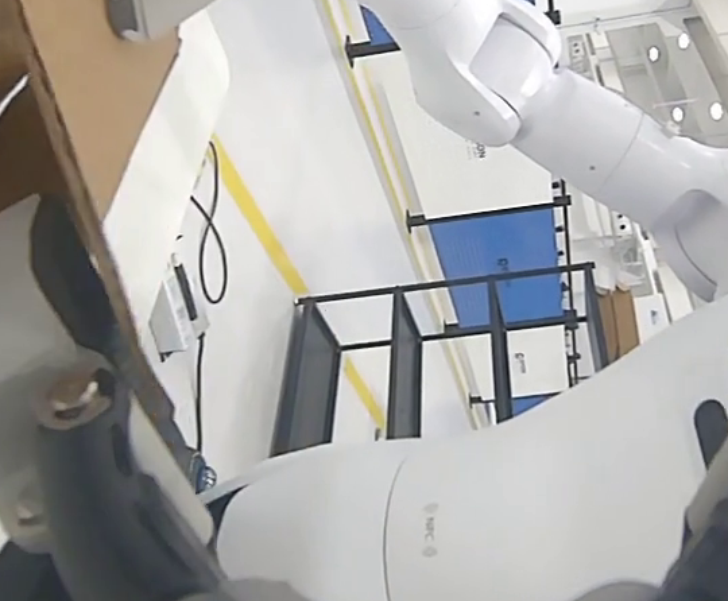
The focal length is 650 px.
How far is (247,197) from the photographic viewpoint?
7.122 ft

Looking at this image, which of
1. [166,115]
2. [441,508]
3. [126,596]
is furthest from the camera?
[166,115]

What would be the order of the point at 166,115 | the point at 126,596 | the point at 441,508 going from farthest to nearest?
the point at 166,115, the point at 441,508, the point at 126,596

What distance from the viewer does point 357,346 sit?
2.770 m

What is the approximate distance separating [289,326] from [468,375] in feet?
8.058

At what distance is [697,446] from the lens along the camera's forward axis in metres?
0.389

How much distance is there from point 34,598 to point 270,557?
49.1 centimetres

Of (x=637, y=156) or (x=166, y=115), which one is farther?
(x=166, y=115)

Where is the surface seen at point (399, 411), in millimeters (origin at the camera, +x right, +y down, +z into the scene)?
(115, 347, 2100)

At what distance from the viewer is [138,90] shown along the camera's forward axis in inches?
6.41

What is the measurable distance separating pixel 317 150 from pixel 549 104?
2465mm

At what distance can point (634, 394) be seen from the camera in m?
0.445

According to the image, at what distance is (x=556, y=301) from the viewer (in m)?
3.953

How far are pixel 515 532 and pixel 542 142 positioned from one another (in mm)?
304

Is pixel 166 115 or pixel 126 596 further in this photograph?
pixel 166 115

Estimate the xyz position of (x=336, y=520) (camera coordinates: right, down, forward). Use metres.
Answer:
(-0.020, 0.172, 0.537)

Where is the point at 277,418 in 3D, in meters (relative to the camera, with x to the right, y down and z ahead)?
(-0.283, 0.385, 2.259)

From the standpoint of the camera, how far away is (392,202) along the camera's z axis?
4097mm

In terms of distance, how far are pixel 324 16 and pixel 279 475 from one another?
3018mm

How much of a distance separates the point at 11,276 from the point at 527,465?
17.15 inches

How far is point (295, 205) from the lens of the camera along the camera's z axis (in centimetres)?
257.3

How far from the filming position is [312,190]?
108.82 inches
